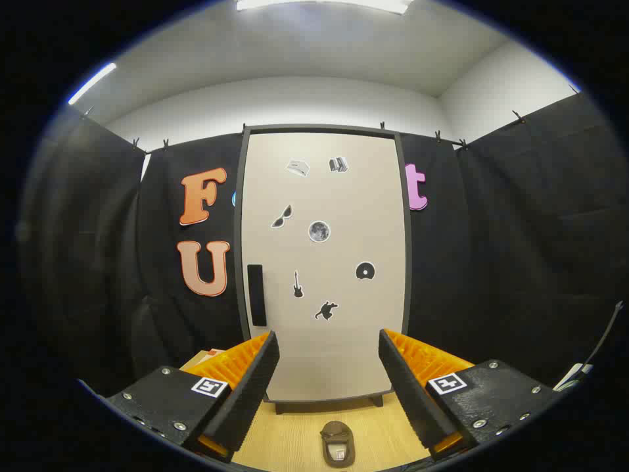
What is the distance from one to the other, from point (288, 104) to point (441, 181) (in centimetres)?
109.3

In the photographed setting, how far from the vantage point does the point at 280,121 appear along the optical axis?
1.130 metres

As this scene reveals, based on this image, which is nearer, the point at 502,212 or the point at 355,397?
the point at 355,397

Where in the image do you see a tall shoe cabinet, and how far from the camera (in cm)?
(324, 262), 43.3 cm

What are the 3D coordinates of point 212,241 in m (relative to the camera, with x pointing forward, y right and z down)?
(0.960, -0.492, 0.026)

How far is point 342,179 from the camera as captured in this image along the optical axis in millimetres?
446

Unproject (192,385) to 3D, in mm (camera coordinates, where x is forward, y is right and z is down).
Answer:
(61, -56, 75)

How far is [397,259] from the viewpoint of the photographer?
44.7 centimetres

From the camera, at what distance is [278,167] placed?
43.9 cm

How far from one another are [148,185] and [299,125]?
1051 millimetres

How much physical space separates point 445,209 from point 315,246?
94.0 cm

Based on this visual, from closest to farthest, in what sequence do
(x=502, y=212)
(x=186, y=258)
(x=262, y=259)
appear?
1. (x=262, y=259)
2. (x=502, y=212)
3. (x=186, y=258)

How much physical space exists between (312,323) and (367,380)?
0.850ft

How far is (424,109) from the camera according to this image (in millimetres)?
1193

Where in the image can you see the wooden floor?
(288, 436)

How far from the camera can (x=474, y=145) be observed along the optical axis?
0.804 metres

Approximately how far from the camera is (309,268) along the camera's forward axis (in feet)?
1.412

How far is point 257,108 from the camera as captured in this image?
113.2 cm

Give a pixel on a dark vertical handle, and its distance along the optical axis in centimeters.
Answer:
(256, 295), 39.9 centimeters

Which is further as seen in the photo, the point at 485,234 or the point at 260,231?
the point at 485,234
